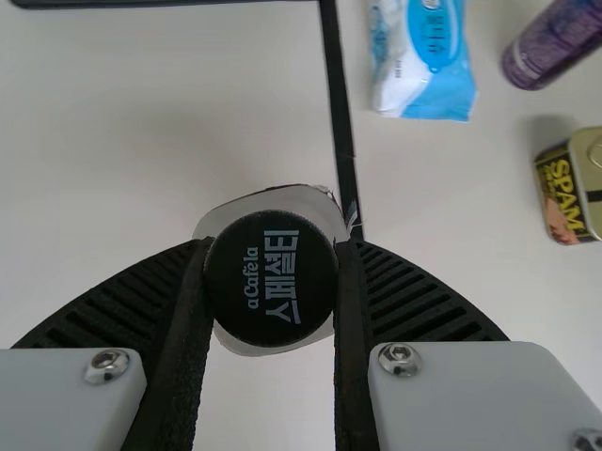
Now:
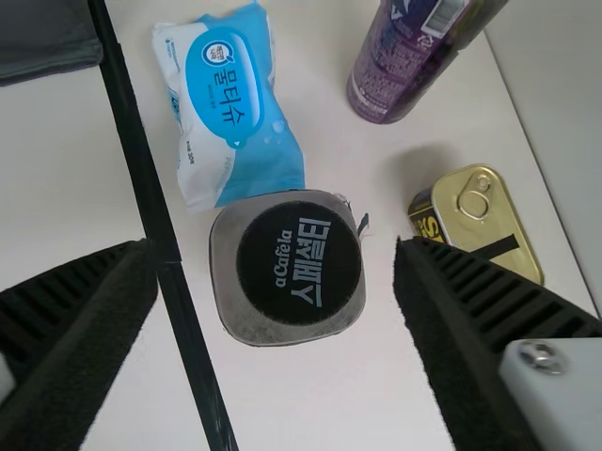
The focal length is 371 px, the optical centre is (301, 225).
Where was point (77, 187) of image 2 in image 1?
[289, 85]
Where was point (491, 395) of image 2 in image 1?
on the gripper
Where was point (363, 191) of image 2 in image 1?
[501, 138]
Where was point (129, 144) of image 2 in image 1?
[331, 62]
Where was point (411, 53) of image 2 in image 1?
[592, 21]
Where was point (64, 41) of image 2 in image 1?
out of view
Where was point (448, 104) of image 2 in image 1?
[580, 87]
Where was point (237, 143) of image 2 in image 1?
[434, 69]
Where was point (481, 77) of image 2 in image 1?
out of view
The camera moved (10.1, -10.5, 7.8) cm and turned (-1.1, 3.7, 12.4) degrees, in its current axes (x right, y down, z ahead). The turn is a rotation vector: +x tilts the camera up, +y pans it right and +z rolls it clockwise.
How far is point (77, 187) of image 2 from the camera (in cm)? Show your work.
Match in image 1: (289, 85)
Lens distortion: small
Without the rotation = (289, 85) rotated by (1.1, -3.7, -12.4) degrees = (234, 84)
Shift in x = 234 - 77 = 157 px
Pixels from centre = 234 - 301 = -67 px
Depth = (focal length * move right - pixels from centre * move ahead) / shift = (371 * 10.1 - (-67) * 7.8) / 157 = (3747.1 - (-522.6)) / 157 = 4269.7 / 157 = 27.2 cm
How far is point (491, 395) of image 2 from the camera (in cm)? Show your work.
Match in image 1: it moves with the camera, so can't triangulate
Depth by eye: about 6.1 cm
